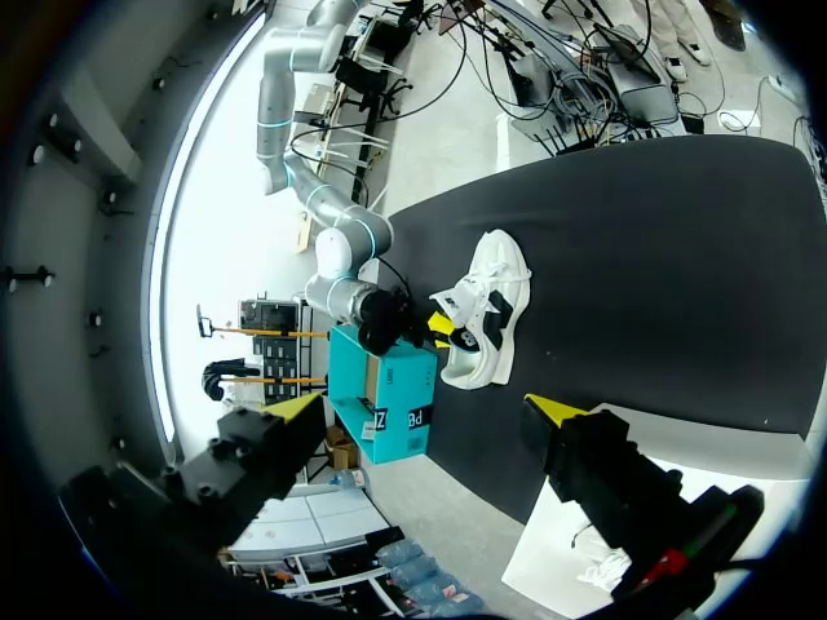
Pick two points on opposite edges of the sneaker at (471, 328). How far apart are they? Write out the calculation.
True size ≈ 28.0 cm
Opposite edges: (457, 386), (497, 229)
Size in the image = √((497 − 457)² + (386 − 229)²) = 162 px
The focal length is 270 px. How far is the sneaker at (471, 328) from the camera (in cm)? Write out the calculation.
Depth = focal length × true size / size in the image = 270 × 28.0 / 162 = 46.7 cm
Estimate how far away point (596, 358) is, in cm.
33.7
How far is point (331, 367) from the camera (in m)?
0.901
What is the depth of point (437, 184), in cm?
200.4
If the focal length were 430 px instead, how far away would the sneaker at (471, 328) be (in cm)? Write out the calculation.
Depth = focal length × true size / size in the image = 430 × 28.0 / 162 = 74.3 cm
